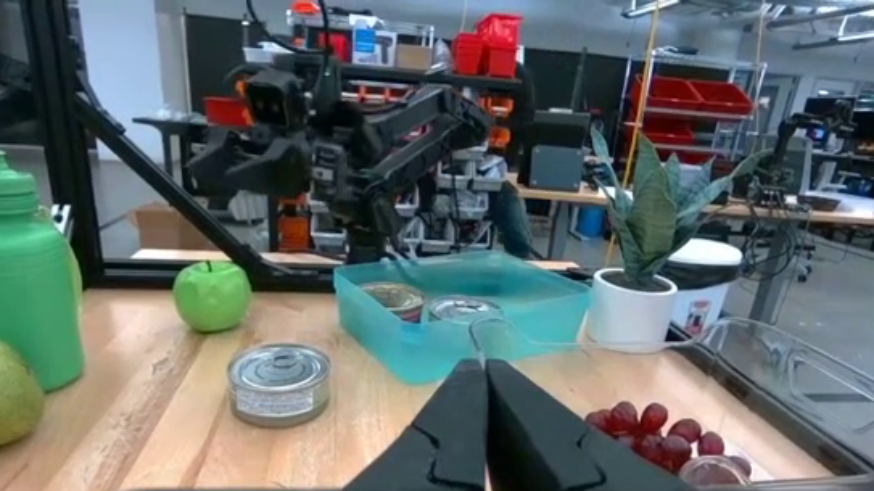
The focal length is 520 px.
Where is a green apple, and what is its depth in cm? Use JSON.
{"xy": [210, 287], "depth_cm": 54.6}
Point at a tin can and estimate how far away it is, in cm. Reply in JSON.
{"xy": [277, 372], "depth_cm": 44.0}
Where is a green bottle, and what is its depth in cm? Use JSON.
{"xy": [10, 251], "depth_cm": 39.7}
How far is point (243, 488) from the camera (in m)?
0.353
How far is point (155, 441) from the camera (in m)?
0.392
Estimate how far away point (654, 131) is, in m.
3.717
